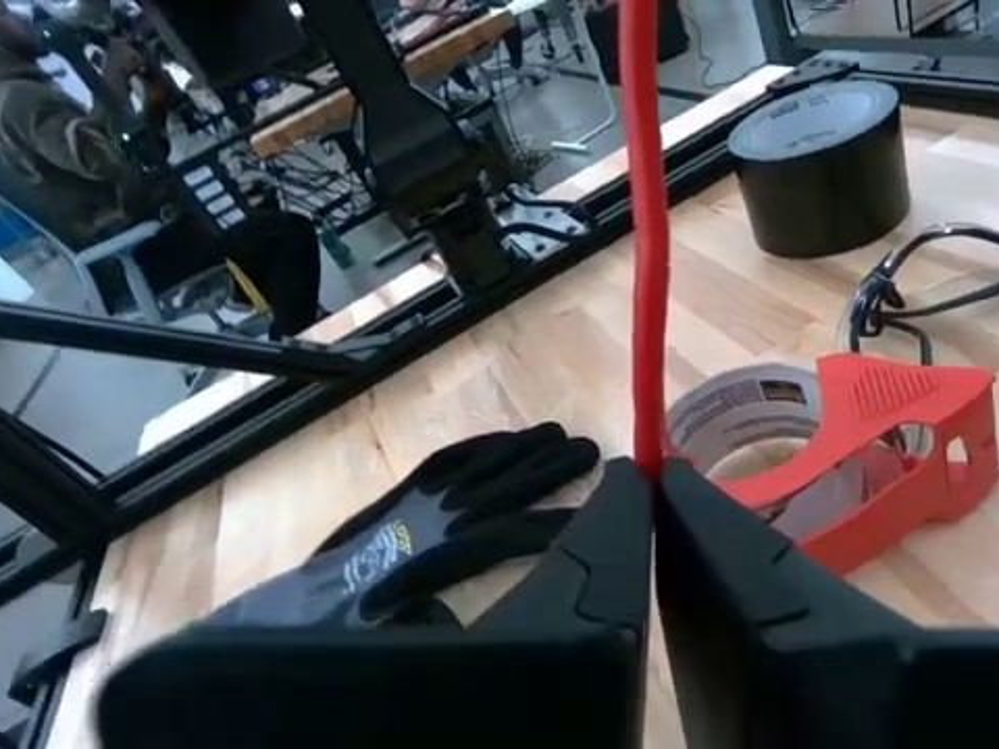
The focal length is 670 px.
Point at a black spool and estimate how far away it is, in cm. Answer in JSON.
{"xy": [816, 144], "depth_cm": 39.8}
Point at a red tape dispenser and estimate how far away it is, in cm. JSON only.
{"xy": [881, 412], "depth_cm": 24.4}
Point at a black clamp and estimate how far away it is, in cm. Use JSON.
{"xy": [44, 662], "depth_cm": 41.4}
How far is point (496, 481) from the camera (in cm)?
36.1
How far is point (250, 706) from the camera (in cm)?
3.4
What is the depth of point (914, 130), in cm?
51.9
